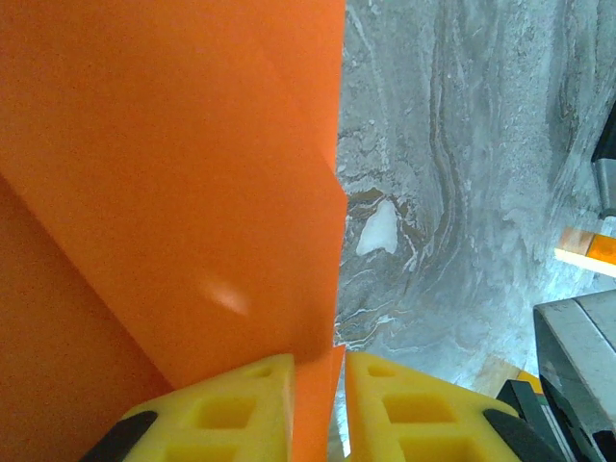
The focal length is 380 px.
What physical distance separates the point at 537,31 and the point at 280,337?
0.163 meters

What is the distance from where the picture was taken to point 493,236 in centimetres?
19.1

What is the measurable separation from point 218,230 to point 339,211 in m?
0.031

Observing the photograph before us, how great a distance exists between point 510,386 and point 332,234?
10.8 cm

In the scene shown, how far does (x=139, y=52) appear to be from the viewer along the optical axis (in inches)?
2.07

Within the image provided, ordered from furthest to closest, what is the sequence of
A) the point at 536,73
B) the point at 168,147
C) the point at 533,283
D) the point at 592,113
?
the point at 533,283
the point at 592,113
the point at 536,73
the point at 168,147

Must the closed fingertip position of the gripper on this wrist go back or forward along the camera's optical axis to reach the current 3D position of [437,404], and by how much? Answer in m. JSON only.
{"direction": "back", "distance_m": 0.025}

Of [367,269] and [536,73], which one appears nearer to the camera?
[367,269]

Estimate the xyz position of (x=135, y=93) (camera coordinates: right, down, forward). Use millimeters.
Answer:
(-25, -20, 53)

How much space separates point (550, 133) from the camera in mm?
208

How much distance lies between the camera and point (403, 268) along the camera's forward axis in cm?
13.5

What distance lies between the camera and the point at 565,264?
0.361 m

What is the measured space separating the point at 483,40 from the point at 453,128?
0.031 metres

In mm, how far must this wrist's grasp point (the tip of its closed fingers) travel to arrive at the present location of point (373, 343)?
48

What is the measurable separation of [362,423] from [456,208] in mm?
110

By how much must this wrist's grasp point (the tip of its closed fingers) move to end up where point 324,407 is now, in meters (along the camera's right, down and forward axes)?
(0.002, 0.015, 0.014)

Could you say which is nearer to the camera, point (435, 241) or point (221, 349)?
point (221, 349)

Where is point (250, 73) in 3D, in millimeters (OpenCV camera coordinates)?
(-11, -27, 64)

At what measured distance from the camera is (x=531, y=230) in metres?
0.240

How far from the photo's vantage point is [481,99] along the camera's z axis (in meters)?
0.138

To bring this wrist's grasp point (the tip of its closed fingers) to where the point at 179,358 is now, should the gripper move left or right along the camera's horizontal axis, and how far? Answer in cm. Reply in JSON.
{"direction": "left", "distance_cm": 2.5}

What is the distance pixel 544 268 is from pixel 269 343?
0.947 feet

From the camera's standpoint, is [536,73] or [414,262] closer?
[414,262]

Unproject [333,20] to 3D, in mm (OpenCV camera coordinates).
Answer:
(4, -44, 78)

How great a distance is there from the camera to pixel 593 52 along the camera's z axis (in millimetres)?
219

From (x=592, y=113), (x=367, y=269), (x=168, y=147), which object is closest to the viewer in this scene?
(x=168, y=147)

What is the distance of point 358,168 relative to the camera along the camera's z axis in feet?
0.330
